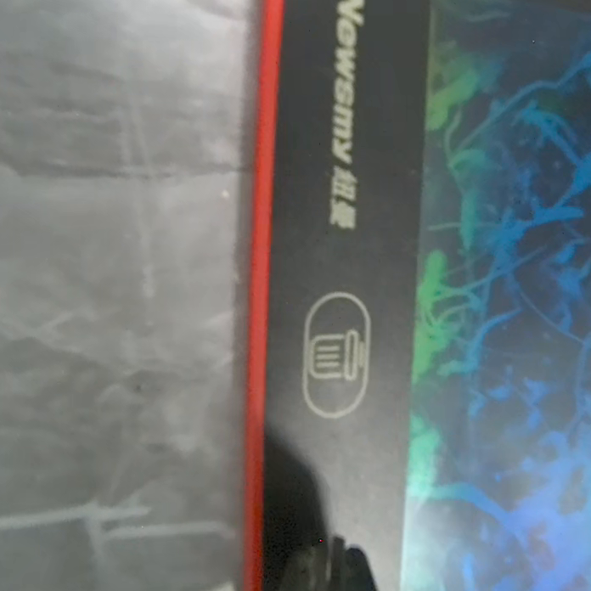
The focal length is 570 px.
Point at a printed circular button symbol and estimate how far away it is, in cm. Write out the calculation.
Location: (340, 320)
Endpoints: (333, 418), (338, 292)
Size in pixels = √((338 − 333)² + (418 − 292)²) = 126 px
True size ≈ 2.1 cm
Depth = focal length × true size ÷ size in pixels = 570 × 2.1 ÷ 126 = 9.5 cm
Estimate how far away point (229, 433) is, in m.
0.099
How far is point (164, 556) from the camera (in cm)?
9.7
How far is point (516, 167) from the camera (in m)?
0.110
